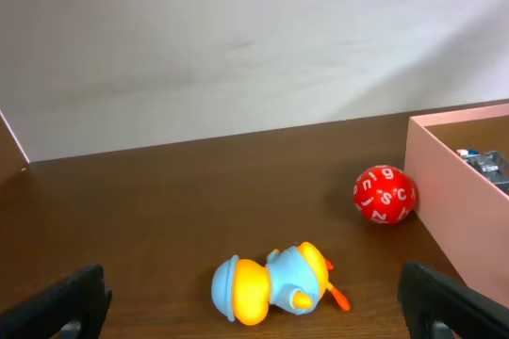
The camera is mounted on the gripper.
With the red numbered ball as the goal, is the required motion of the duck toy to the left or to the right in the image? right
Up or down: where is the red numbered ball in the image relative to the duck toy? up
